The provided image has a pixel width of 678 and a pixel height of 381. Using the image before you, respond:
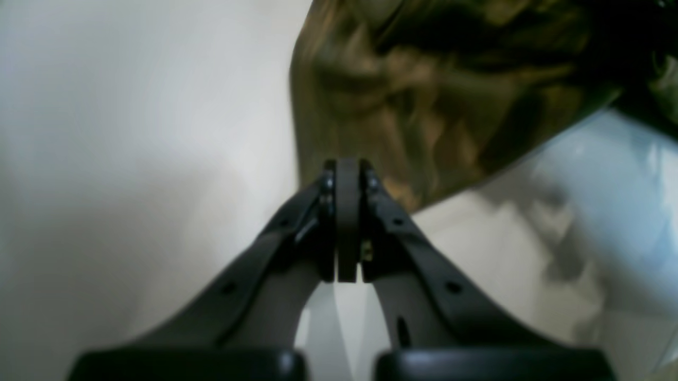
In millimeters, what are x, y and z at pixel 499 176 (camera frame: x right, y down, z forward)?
(92, -10, 170)

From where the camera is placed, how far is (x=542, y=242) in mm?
165

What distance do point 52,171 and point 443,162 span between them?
0.26 m

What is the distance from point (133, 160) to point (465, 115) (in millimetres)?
214

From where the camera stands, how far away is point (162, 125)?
0.19 m

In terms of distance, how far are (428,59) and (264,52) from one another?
0.347ft

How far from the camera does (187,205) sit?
0.599ft

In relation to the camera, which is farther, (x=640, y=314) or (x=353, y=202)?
(x=640, y=314)

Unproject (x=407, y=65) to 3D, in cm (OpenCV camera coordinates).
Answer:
(3.9, -7.9, 17.9)

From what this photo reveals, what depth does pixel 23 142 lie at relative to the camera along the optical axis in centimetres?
19.6

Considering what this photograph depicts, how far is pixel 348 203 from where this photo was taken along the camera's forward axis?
0.10m

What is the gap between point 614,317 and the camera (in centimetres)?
15.7

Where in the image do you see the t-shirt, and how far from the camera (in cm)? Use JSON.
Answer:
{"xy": [439, 89], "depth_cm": 17.6}

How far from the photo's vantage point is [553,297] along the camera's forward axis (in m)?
0.16

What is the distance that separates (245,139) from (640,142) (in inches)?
9.38

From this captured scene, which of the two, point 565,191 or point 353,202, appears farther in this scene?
point 565,191

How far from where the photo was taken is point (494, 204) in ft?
0.56

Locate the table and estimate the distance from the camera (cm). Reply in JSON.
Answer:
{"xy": [132, 132], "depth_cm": 19.0}
